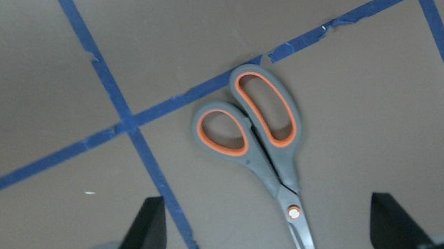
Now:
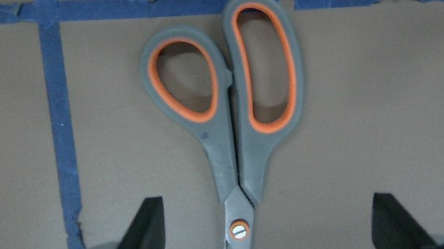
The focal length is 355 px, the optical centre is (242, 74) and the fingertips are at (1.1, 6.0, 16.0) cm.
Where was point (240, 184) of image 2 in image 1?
[282, 183]
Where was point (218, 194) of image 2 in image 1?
[271, 195]
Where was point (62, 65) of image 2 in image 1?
[149, 151]
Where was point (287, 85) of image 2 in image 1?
[287, 112]
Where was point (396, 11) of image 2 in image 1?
[339, 37]
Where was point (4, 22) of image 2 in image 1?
[109, 139]
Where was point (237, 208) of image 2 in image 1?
[287, 199]
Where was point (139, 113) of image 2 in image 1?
[203, 163]
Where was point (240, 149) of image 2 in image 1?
[273, 162]
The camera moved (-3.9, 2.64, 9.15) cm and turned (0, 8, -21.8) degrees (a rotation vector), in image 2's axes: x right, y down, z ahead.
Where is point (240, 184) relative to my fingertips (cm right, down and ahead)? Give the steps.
Match in image 1: (282, 183)
Lens distortion: small
Corrected for the turn = (282, 183) rotated by (0, -8, 21.8) degrees = (190, 181)
Parallax in x = 190 - 240 = -50 px
Pixels from centre = 190 - 242 = -52 px
Depth = (focal length · move right - pixels from centre · move ahead) / parallax = (355 · (-3.9) - (-52) · 9.15) / (-50) = (-1384.5 - (-475.8)) / (-50) = -908.7 / (-50) = 18.2 cm
Right of the camera = (x - centre x) · depth / focal length = (240 - 242) · 18.2 / 355 = -0.1 cm
Down from the camera = (y - centre y) · depth / focal length = (184 - 74) · 18.2 / 355 = 5.6 cm
From the fingertips = (right, down, depth) - fingertips = (-0.1, 5.6, 18.2) - (1.1, 6.0, 16.0) = (-1.2, -0.4, 2.2) cm
Between the fingers? no
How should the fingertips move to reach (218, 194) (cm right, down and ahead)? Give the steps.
Match in image 1: (271, 195)
Lens distortion: small
Corrected for the turn = (271, 195) rotated by (0, -8, 21.8) degrees = (175, 189)
Parallax in x = 175 - 218 = -43 px
Pixels from centre = 175 - 242 = -67 px
Depth = (focal length · move right - pixels from centre · move ahead) / parallax = (355 · (-3.9) - (-67) · 9.15) / (-43) = (-1384.5 - (-613.05)) / (-43) = -771.45 / (-43) = 17.9 cm
Right of the camera = (x - centre x) · depth / focal length = (218 - 242) · 17.9 / 355 = -1.2 cm
Down from the camera = (y - centre y) · depth / focal length = (194 - 74) · 17.9 / 355 = 6.1 cm
From the fingertips = (right, down, depth) - fingertips = (-1.2, 6.1, 17.9) - (1.1, 6.0, 16.0) = (-2.3, 0.1, 1.9) cm
Between the fingers? no
